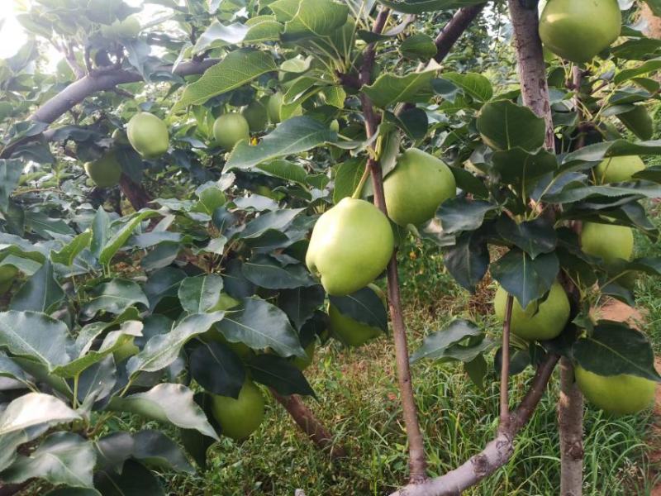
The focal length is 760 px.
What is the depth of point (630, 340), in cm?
80.5
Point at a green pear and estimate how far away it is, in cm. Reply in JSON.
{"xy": [349, 246], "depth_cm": 71.3}
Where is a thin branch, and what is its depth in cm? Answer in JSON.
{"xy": [393, 282], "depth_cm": 75.4}
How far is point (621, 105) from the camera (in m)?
0.897
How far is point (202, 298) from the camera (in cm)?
84.5
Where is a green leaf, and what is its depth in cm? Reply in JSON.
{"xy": [166, 407], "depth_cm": 66.5}
